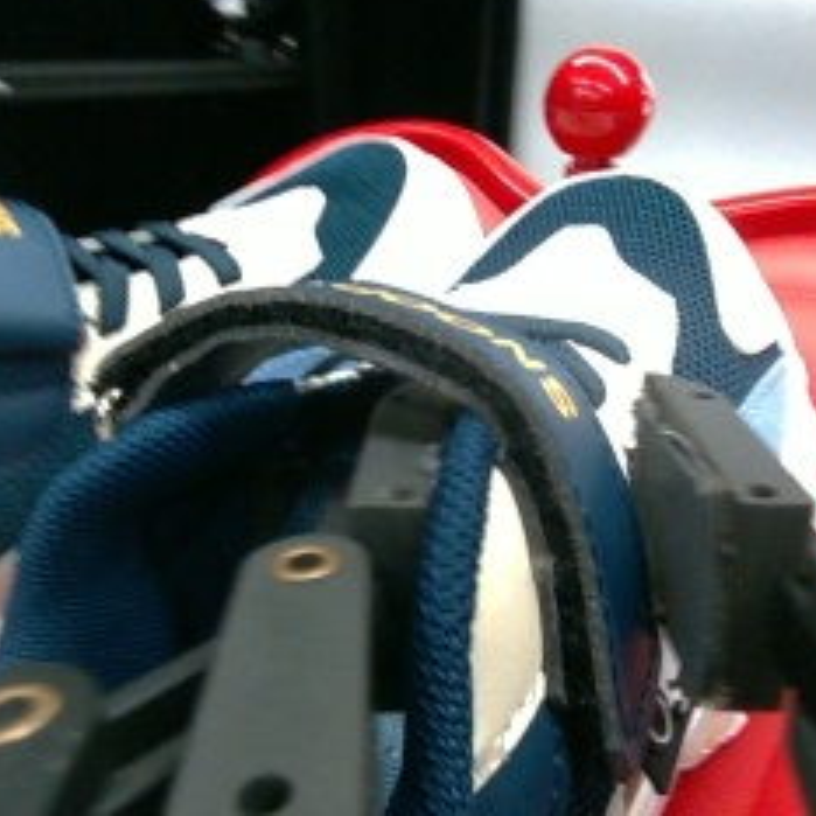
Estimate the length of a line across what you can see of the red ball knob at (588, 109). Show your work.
True size ~ 3.1 cm
Endpoints: (546, 127), (650, 85)
Size in the image = sqrt((650 - 546)**2 + (127 - 85)**2) = 112 px
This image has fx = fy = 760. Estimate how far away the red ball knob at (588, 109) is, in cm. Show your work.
Distance from the camera = focal length * true size / size in the image = 760 * 3.1 / 112 = 21.0 cm
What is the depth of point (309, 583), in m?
0.067
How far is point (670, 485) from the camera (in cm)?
8.4
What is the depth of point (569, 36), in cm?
154.1
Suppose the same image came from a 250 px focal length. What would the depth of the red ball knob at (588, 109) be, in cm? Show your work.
Distance from the camera = focal length * true size / size in the image = 250 * 3.1 / 112 = 6.9 cm
